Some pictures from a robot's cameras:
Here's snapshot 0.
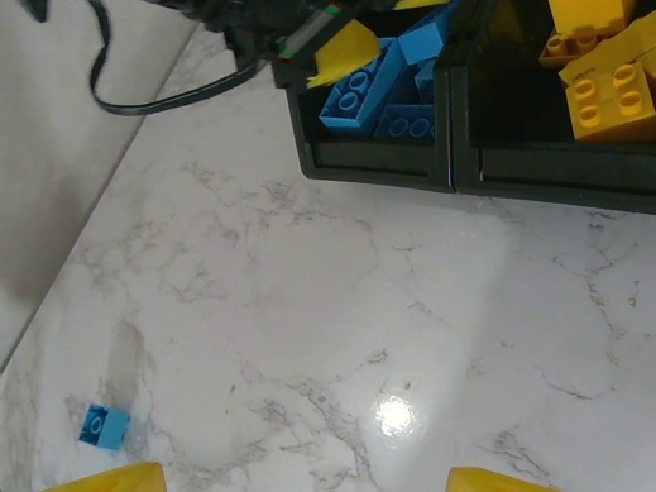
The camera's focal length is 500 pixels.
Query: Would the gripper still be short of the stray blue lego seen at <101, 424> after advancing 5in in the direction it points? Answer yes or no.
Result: yes
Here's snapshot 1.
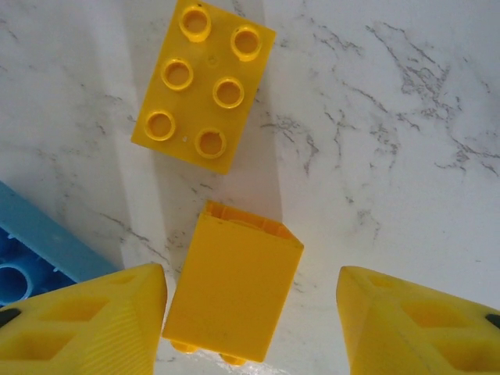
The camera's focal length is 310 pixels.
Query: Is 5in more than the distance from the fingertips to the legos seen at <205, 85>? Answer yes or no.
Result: yes
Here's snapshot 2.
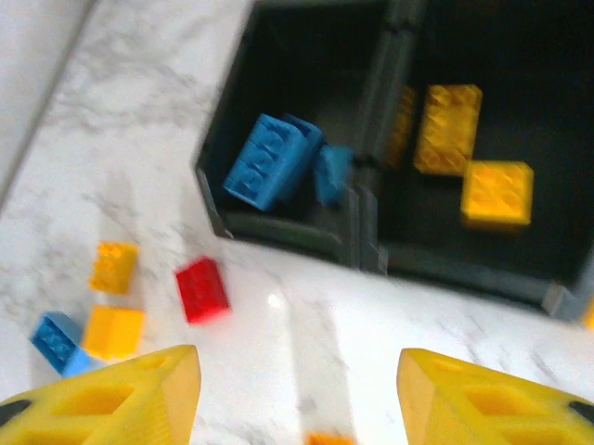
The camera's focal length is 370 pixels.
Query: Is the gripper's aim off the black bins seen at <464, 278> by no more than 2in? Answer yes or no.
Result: no
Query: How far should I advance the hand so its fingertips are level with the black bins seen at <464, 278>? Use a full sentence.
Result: To be level with the black bins seen at <464, 278>, the gripper must still advance 4.2in.
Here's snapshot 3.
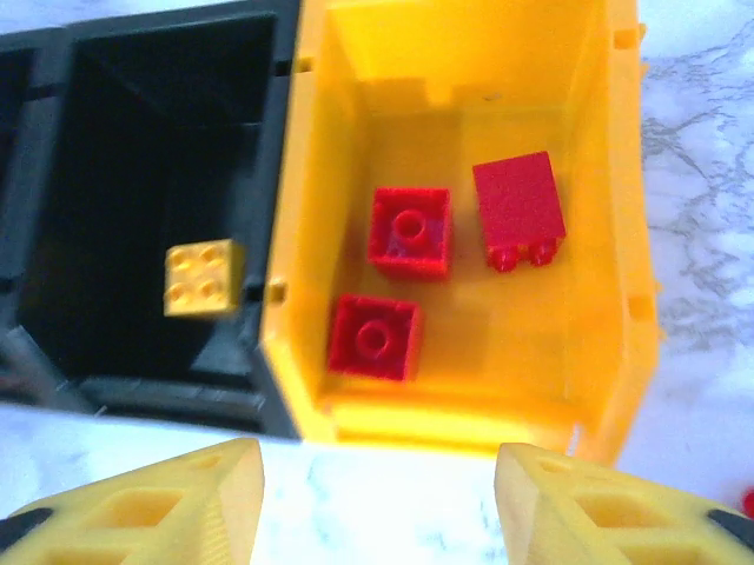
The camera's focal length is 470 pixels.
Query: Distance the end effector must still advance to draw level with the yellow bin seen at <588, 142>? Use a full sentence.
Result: Only counting the approach direction, the yellow bin seen at <588, 142> is forward of the fingertip plane by 4.6in.
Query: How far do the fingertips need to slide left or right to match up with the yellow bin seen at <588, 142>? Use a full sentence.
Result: Seen from the wrist camera, the yellow bin seen at <588, 142> is offset from the fingertips by 3.1in to the right.
